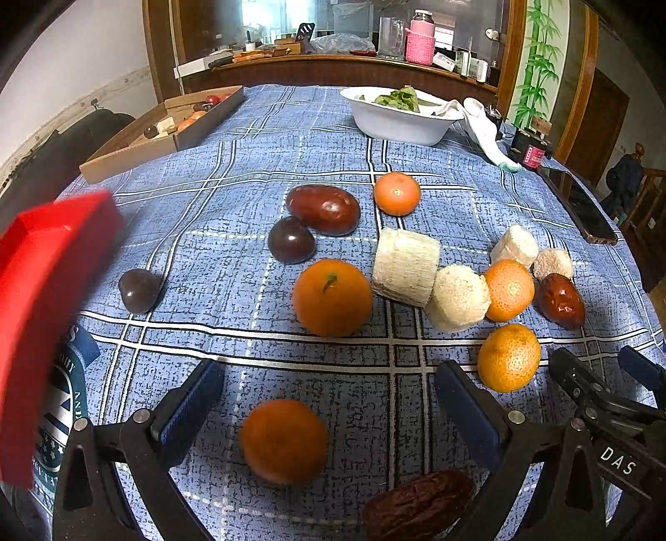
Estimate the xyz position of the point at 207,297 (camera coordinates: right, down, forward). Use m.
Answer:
(-0.068, 0.006, 0.133)

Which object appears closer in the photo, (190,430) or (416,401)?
(190,430)

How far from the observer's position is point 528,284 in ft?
0.34

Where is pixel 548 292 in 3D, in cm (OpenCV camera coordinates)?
(13.6, 0.4, 11.5)

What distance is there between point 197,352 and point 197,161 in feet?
0.71

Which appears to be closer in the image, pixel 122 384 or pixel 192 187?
pixel 122 384

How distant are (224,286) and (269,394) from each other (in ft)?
0.22

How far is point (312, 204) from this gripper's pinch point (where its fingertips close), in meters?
0.09

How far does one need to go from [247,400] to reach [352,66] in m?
0.78

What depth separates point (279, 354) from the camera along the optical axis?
115 millimetres

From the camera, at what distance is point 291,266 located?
0.479ft

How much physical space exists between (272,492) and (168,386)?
70 millimetres

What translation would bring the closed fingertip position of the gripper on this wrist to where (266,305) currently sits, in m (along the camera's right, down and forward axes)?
(-0.032, -0.025, 0.000)

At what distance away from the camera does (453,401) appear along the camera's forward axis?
83 millimetres

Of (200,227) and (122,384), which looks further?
(200,227)

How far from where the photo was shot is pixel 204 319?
0.12 m

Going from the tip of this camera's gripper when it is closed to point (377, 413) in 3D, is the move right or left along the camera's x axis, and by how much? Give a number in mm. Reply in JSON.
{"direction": "right", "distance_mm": 21}

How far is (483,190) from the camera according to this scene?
210 millimetres

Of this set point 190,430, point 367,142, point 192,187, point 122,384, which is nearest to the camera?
point 190,430

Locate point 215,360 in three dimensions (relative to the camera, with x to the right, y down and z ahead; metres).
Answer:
(-0.055, 0.036, 0.112)

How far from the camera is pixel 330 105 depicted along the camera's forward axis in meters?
0.35

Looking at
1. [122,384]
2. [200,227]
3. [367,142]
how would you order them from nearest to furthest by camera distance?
1. [122,384]
2. [200,227]
3. [367,142]

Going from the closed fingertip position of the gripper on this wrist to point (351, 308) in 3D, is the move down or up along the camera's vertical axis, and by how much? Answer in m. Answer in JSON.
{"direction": "up", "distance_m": 0.026}

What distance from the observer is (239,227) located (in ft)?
0.54

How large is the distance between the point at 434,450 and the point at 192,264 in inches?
6.60

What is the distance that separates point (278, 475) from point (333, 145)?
26.2 centimetres

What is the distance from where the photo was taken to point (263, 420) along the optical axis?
0.254 ft
